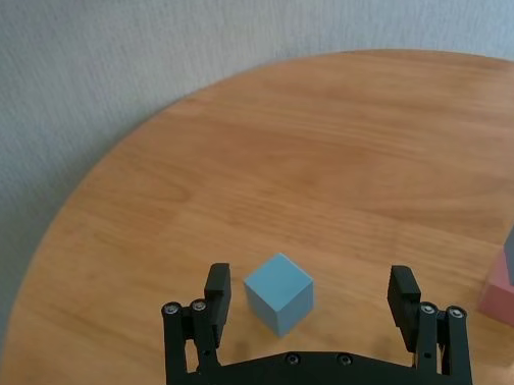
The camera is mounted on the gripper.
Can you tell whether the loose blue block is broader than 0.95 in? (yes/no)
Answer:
yes
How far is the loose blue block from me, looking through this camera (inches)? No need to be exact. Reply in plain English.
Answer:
9 in, roughly.
